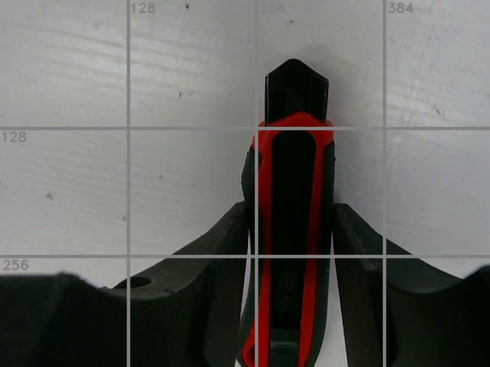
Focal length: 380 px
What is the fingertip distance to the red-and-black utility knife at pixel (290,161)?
around 3.4 centimeters
